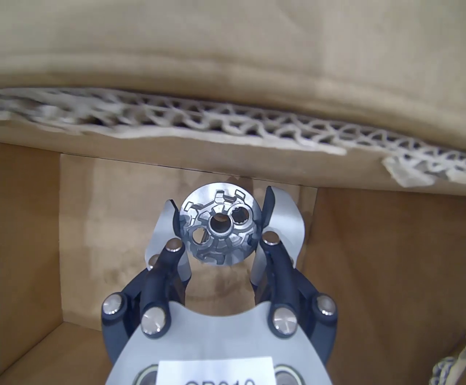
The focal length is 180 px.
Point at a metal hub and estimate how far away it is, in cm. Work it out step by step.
Position in the image: (225, 212)
Edge pixels: (220, 182), (220, 265)
Size in pixels = 265 − 182 = 83 px
Real size ≈ 5.3 cm
Distance from the camera = focal length × real size ÷ size in pixels = 180 × 5.3 ÷ 83 = 11.5 cm
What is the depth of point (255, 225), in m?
0.109
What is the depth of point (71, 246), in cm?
19.7
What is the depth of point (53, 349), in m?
0.177
